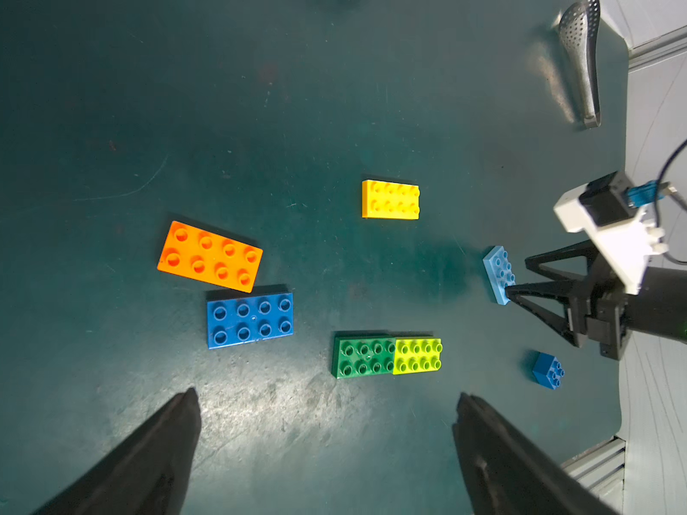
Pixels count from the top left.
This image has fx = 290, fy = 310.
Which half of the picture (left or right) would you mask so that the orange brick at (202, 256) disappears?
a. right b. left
b.

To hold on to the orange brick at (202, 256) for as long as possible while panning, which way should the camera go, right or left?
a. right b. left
b.

